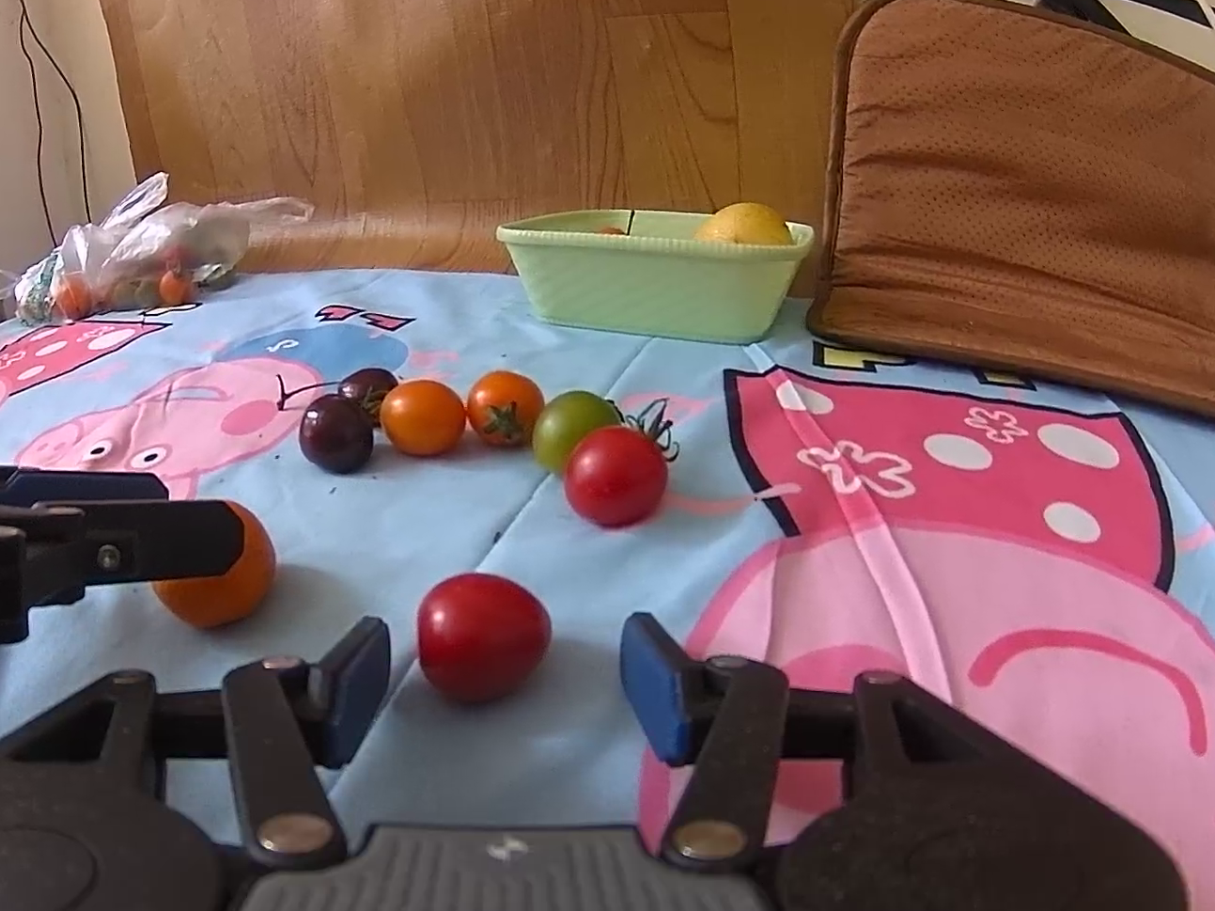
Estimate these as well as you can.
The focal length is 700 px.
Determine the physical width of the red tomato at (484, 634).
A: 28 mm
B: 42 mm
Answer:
A
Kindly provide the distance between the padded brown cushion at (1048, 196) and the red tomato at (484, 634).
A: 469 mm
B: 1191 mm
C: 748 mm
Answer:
A
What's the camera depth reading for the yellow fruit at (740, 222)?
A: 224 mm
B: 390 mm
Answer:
B
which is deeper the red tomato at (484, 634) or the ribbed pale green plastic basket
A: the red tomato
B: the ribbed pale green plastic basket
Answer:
B
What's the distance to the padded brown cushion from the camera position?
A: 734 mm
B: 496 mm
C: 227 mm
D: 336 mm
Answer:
D
